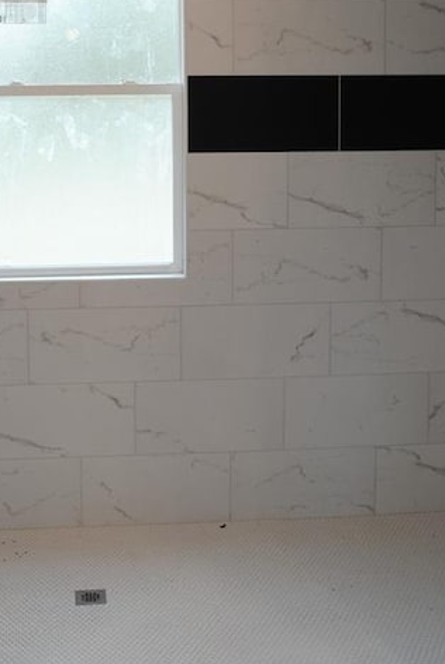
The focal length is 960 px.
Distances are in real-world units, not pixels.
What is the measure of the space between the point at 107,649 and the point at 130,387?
3.53 feet

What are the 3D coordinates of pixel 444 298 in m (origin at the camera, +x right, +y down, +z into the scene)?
(0.88, -0.14, 3.93)

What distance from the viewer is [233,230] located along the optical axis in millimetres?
3728

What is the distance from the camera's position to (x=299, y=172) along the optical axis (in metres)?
3.73

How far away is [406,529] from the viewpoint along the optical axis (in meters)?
3.92

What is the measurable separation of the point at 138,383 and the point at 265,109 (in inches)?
46.2

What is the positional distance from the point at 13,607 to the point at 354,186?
6.49 ft

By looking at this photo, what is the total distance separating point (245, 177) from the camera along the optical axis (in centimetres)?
369

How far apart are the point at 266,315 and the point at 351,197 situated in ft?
1.87

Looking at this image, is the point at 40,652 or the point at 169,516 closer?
the point at 40,652

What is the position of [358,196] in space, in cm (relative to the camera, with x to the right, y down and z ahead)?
(53, -53, 379)

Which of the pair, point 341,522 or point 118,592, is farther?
point 341,522

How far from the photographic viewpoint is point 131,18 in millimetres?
3596

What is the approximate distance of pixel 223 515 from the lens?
3.94 m

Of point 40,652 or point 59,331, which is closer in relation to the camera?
point 40,652

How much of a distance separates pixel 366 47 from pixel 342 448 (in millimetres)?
1590

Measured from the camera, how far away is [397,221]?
12.6 feet

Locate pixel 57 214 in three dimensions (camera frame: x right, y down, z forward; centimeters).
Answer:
(-65, -46, 371)

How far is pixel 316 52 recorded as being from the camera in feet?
12.0

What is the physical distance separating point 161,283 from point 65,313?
0.39 metres

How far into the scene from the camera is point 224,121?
3.64 metres
